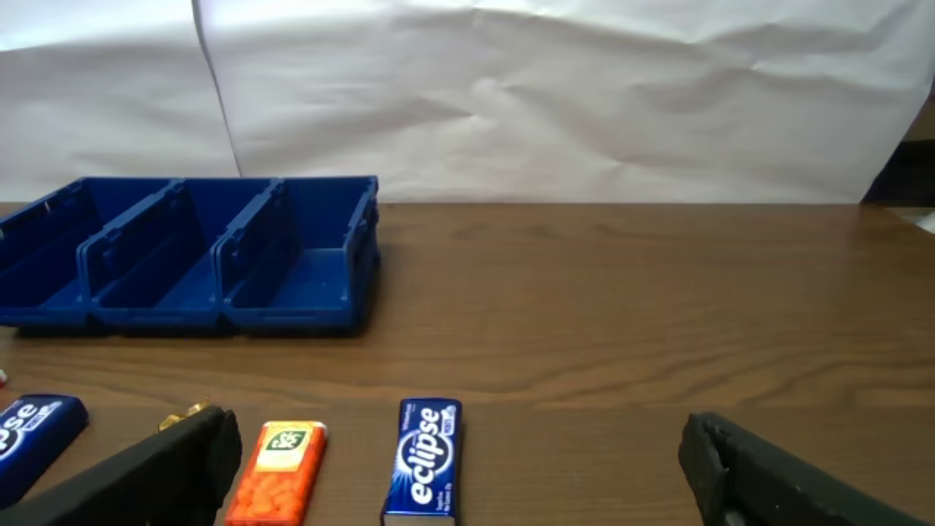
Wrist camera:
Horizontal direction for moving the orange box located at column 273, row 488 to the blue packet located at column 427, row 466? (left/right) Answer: Right.
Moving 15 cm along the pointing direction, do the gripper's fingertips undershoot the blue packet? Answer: No.
